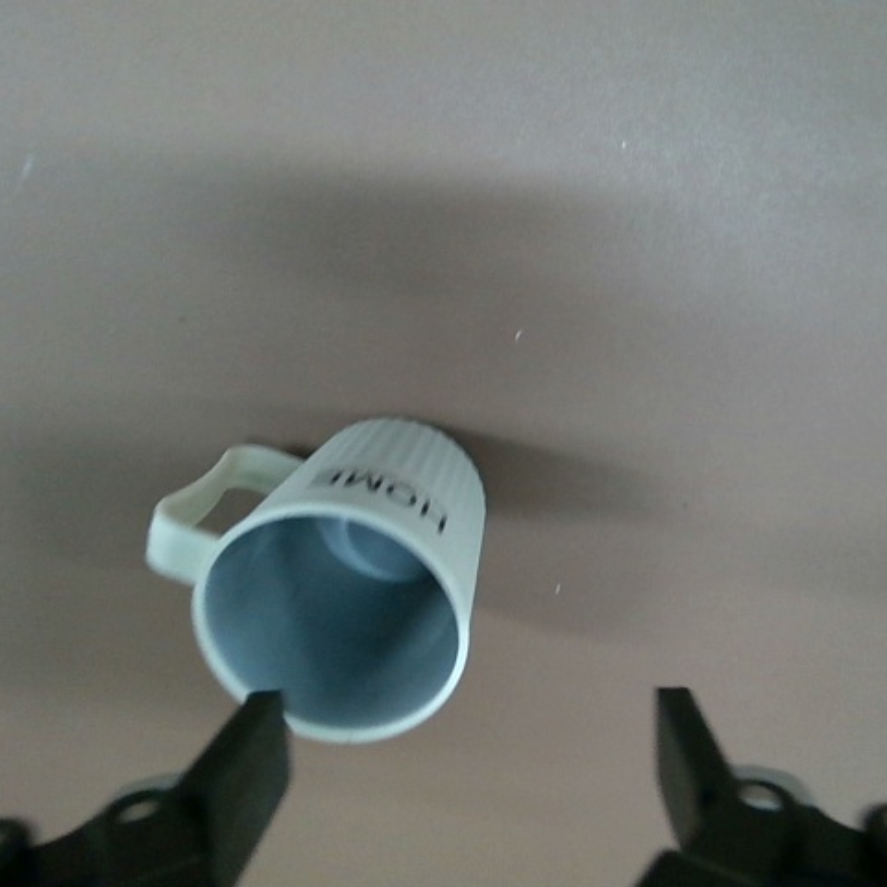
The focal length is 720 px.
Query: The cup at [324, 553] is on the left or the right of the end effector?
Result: Left.
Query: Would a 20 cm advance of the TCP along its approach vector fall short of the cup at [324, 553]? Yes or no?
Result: No.
